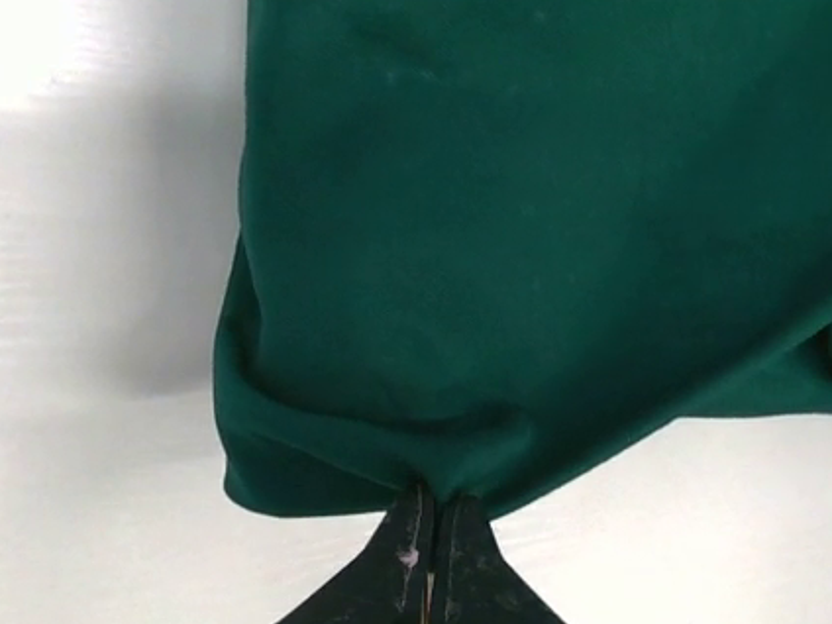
How far must the jaws travel forward to reach the level of the cloth seen at x=581, y=193? (Unit: centimeters) -> Estimated 7.6 centimetres.
how far left or right do the fingers have to go to be in line with the cloth seen at x=581, y=193
(Unit: centimeters) -> 3.2 centimetres to the right to line up with the cloth seen at x=581, y=193.
